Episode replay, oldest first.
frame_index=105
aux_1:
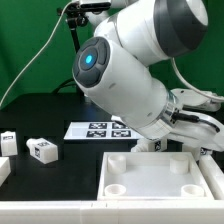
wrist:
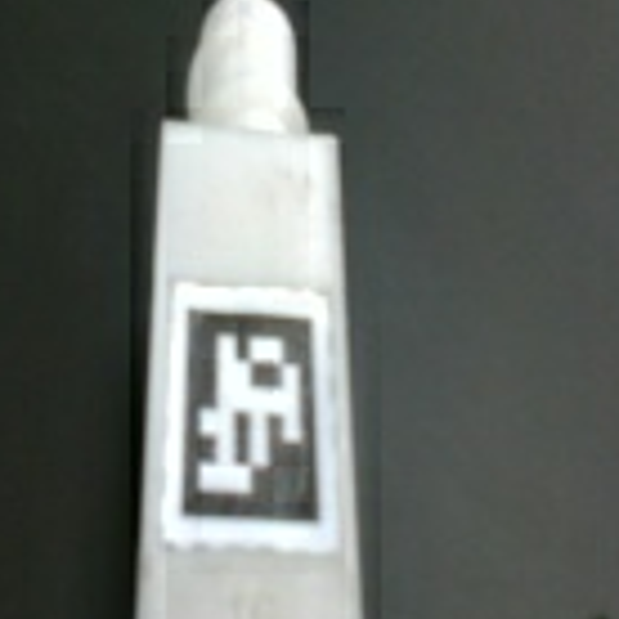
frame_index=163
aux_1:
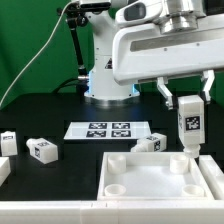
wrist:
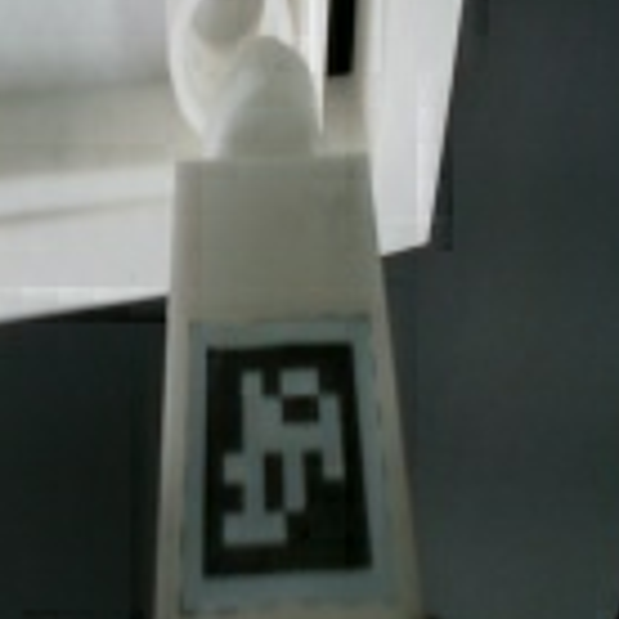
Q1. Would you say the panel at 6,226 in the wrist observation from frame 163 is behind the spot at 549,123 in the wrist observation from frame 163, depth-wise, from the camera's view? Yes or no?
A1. No.

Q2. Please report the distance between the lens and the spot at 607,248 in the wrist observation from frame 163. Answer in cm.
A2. 28.5 cm.

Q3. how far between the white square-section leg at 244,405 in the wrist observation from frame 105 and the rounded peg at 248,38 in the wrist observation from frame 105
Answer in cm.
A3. 4.9 cm.

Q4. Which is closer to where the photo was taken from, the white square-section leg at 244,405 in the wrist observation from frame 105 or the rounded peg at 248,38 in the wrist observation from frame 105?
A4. The white square-section leg.

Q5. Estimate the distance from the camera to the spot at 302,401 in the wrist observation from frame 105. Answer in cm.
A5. 10.6 cm.

